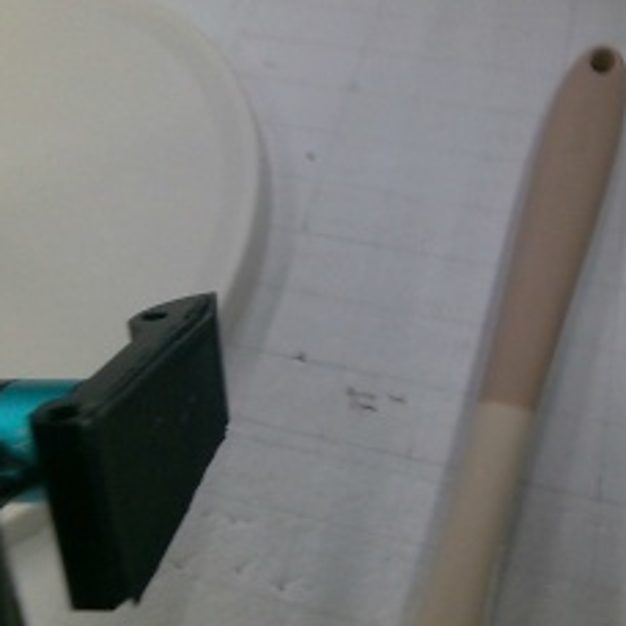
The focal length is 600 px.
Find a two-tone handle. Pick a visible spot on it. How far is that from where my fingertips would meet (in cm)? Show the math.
Where the fingertips would meet: pixel (455, 329), depth ≈ 11.2 cm
Two-tone handle: pixel (547, 256), depth ≈ 16.6 cm
Forward = object depth − fingertip depth = 16.6 − 11.2 = 5.4 cm
Right of the fingertips ≈ 3.1 cm
Down from the fingertips ≈ -1.7 cm
Total distance = √(forward² + right² + down²) = √(5.4² + 3.1² + (-1.7)²) = 6.5 cm
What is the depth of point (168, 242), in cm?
16.9
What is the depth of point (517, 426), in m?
0.146
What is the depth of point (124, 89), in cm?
19.6
